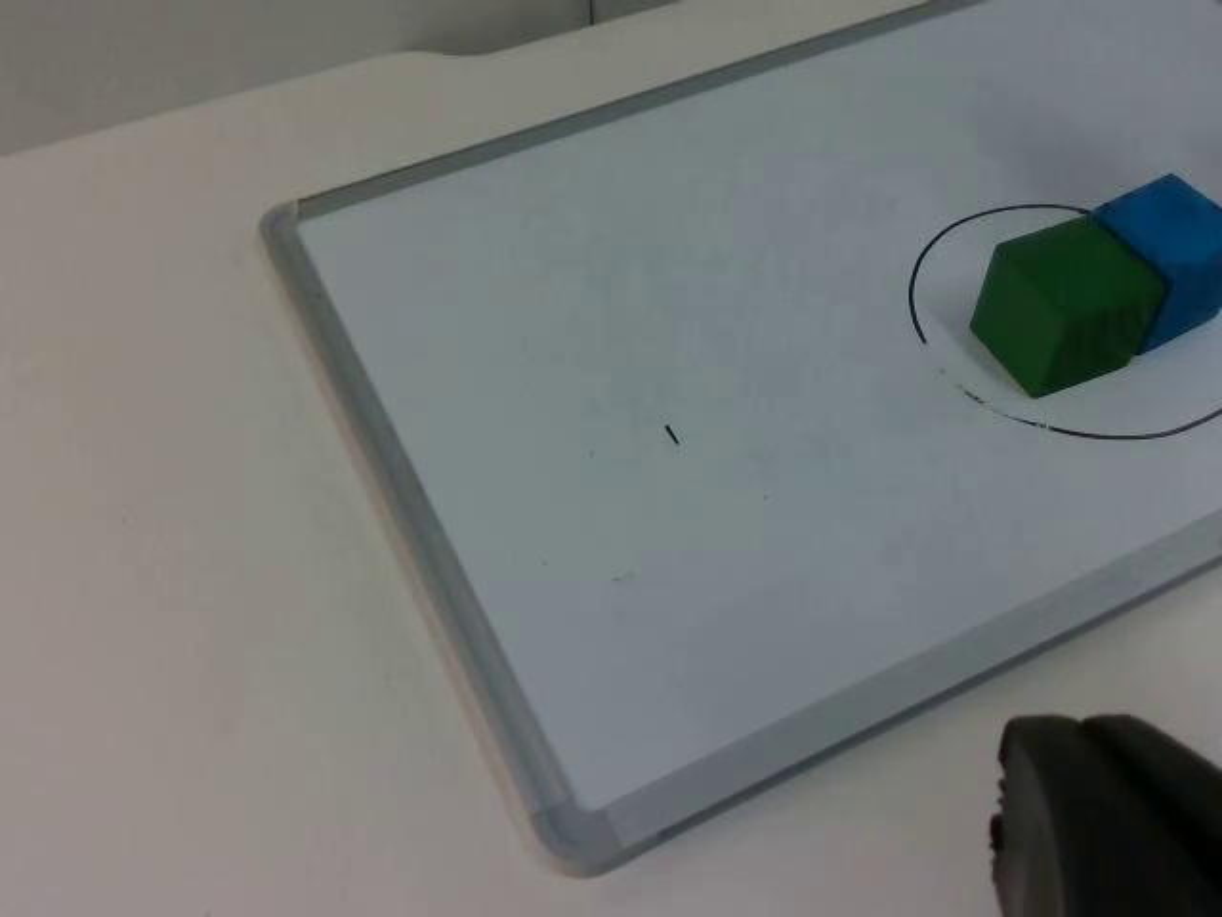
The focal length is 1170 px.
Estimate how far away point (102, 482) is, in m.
0.503
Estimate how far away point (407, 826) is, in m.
0.398
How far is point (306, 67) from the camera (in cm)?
71.0
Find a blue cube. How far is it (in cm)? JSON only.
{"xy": [1165, 220], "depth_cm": 49.8}
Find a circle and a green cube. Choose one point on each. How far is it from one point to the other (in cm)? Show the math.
Circle: pixel (1165, 396), depth ~ 50.4 cm
Green cube: pixel (1066, 306), depth ~ 47.1 cm
Offset in the image plane ~ 6.4 cm
Depth offset = 50.4 - 47.1 = 3.3 cm
Distance = sqrt(offset in the image plane**2 + depth offset**2) = sqrt(6.4**2 + 3.3**2) = 7.2 cm
